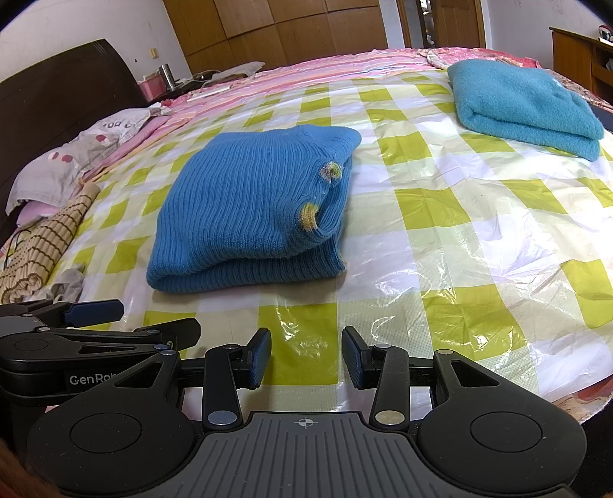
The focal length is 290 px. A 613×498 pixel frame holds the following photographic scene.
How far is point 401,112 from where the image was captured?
36.4 cm

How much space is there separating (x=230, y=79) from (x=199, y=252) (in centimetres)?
152.1

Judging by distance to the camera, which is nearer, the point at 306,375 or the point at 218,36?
the point at 306,375

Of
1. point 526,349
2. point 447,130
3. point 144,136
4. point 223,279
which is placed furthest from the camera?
point 144,136

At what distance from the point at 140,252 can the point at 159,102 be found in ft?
4.906

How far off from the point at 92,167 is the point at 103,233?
489mm

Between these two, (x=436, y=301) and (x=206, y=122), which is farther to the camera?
(x=206, y=122)

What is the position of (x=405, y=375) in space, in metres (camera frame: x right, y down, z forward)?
(0.028, 0.032, 0.074)

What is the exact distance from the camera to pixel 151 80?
1.263 m

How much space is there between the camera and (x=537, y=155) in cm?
23.0

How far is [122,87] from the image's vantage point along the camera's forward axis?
1.100 m

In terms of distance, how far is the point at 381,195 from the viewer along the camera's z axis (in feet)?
0.806

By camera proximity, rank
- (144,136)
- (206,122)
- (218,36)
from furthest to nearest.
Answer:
(218,36) > (144,136) > (206,122)

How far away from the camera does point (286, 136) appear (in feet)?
0.856

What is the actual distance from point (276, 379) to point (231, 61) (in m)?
2.577

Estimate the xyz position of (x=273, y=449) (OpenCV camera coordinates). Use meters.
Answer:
(-0.007, 0.036, 0.047)

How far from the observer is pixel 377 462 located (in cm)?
4.3

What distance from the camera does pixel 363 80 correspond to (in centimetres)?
56.5

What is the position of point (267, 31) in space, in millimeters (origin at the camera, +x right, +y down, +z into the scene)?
(-318, -1873, 1696)

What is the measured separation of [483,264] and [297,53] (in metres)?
2.402

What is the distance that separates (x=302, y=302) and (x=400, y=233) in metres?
0.091

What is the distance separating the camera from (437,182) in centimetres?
24.1

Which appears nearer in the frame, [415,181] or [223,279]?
[223,279]
